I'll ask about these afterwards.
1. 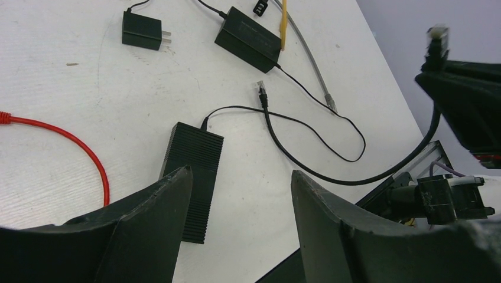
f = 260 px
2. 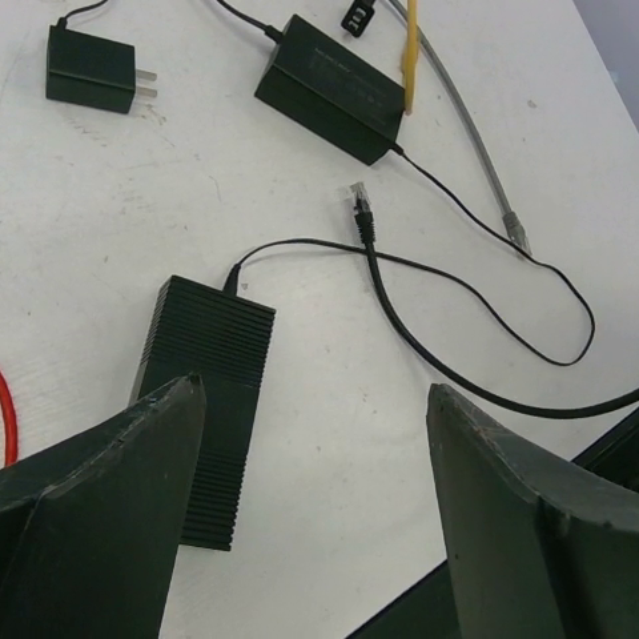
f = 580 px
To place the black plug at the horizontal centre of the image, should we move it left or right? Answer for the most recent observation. Right
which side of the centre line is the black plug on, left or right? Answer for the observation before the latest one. Left
